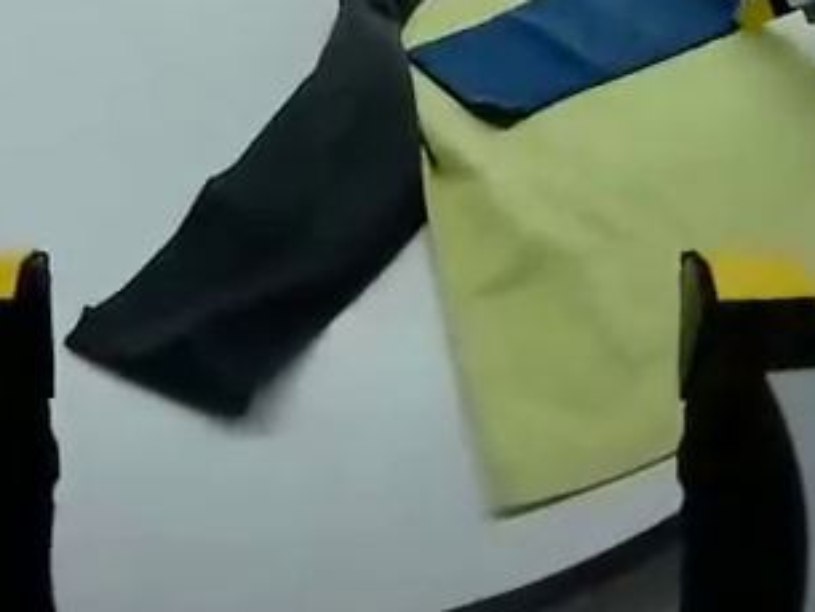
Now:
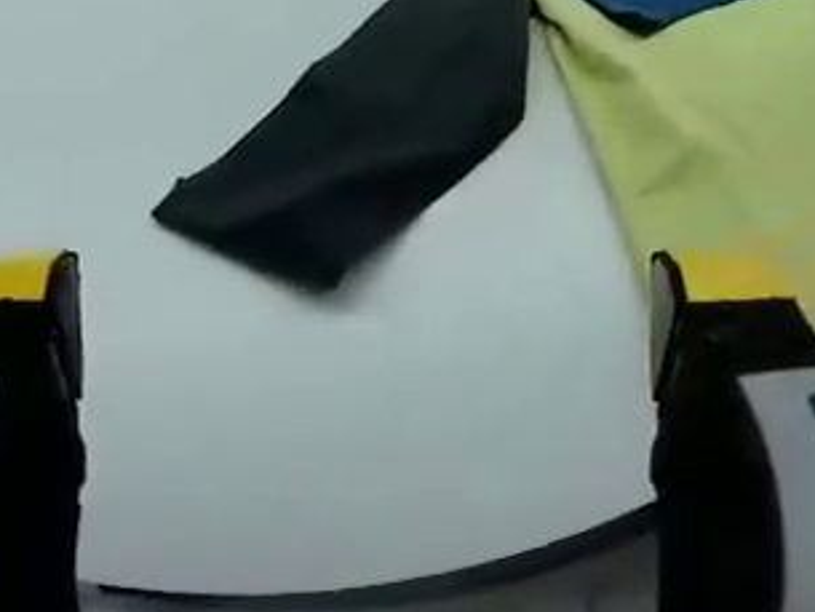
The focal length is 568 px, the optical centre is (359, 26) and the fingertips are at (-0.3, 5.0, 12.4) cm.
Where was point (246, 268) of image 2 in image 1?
[159, 395]
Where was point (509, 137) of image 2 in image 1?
[409, 239]
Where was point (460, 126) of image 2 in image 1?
[353, 234]
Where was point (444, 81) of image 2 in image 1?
[333, 188]
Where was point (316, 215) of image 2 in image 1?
[218, 341]
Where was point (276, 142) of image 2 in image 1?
[179, 266]
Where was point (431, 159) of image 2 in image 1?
[333, 270]
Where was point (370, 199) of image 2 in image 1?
[274, 317]
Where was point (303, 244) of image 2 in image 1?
[210, 371]
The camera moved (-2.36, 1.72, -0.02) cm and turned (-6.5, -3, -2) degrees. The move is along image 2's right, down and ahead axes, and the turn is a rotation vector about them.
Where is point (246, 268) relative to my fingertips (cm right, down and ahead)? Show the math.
Same point in image 1: (159, 395)
Lens distortion: too large to triangulate
Depth by eye ≈ 21.6 cm
Right of the camera ≈ -4.7 cm
Down from the camera ≈ 10.0 cm
Offset = (right, down, depth) − fingertips = (-4.7, 10.0, 21.6) − (-0.3, 5.0, 12.4) = (-4.4, 5.0, 9.2) cm
Would closing now pinch that exact spot? no
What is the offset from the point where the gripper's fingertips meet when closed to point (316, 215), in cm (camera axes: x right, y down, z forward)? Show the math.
Same point in image 1: (218, 341)
Lens distortion: too large to triangulate
Depth by eye ≈ 22.7 cm
Right of the camera ≈ -1.8 cm
Down from the camera ≈ 7.9 cm
Offset = (right, down, depth) − fingertips = (-1.8, 7.9, 22.7) − (-0.3, 5.0, 12.4) = (-1.5, 2.9, 10.3) cm
Would closing now pinch that exact spot? no
